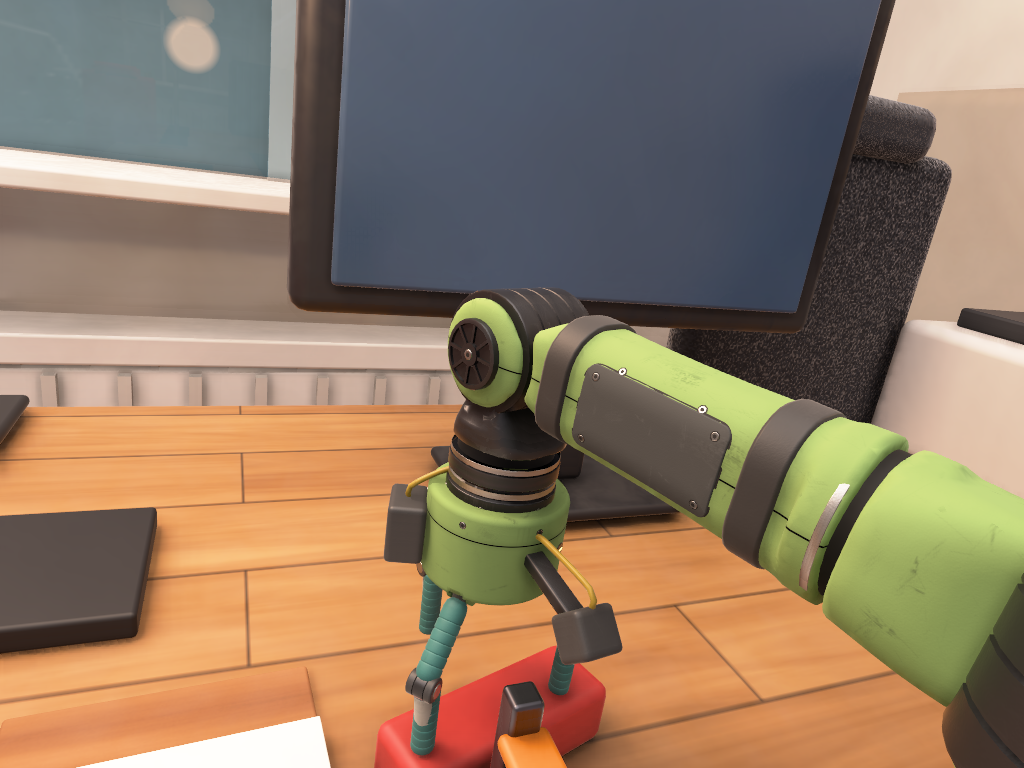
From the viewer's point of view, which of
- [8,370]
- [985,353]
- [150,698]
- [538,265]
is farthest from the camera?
[8,370]

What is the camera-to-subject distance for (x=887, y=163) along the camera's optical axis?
0.976 metres

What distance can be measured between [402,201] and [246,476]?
35.9 cm

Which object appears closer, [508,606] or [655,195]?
[508,606]

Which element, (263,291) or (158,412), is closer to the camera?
(158,412)

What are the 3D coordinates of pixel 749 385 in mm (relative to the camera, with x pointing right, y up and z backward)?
(97, -1, -277)

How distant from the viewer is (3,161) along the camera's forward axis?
1.434 meters

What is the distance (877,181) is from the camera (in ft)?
3.209

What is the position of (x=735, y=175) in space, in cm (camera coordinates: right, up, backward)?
(23.8, 22.2, -72.2)

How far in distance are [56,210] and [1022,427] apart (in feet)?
7.251

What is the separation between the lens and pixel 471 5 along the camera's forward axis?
572mm

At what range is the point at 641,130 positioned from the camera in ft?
2.184

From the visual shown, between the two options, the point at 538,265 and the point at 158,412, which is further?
the point at 158,412

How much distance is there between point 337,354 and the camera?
1914mm

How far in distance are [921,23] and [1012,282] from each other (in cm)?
76.4

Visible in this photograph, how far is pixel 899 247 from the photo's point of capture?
3.404ft

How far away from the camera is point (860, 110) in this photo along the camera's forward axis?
29.94 inches

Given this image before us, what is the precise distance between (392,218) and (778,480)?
1.499ft

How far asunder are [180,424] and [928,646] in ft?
2.778

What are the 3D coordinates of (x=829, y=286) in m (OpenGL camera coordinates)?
(0.474, 0.146, -1.013)

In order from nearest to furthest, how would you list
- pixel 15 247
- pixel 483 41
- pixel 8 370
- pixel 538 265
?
pixel 483 41 → pixel 538 265 → pixel 8 370 → pixel 15 247

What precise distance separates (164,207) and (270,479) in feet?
5.003

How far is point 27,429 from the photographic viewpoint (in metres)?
0.784
